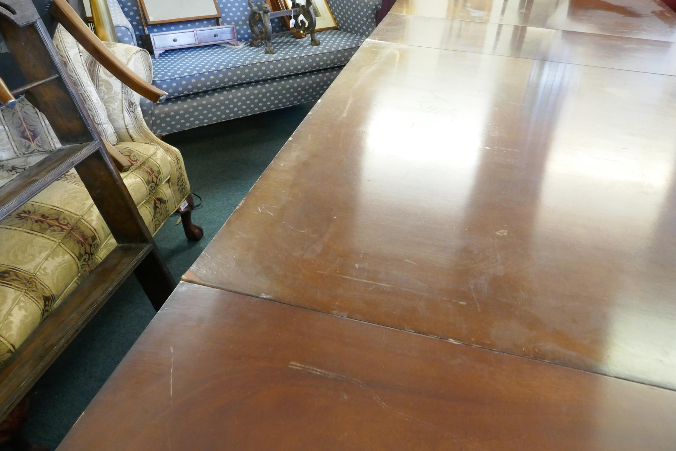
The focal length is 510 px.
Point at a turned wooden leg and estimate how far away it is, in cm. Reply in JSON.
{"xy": [188, 221], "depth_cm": 191.6}
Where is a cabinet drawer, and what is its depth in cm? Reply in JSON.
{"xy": [173, 39], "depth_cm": 243.1}
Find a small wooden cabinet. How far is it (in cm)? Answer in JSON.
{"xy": [188, 38], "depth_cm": 246.7}
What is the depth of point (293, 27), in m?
2.720
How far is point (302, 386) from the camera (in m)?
0.794
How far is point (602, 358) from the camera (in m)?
0.828
